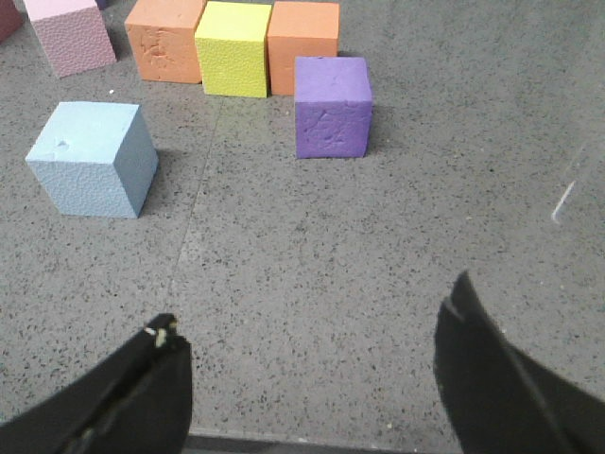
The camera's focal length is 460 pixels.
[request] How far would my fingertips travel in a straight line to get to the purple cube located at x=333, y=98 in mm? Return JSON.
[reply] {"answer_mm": 261}
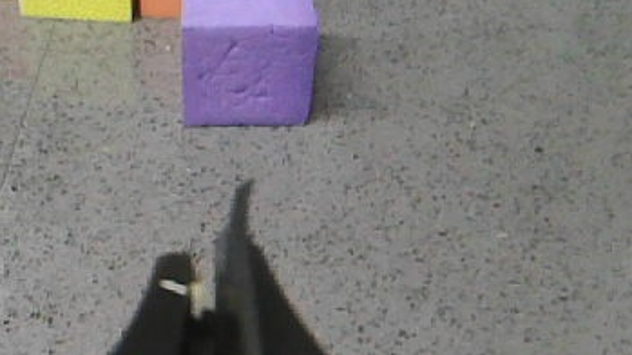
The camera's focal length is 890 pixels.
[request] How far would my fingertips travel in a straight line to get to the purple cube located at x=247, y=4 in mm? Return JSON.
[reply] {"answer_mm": 278}
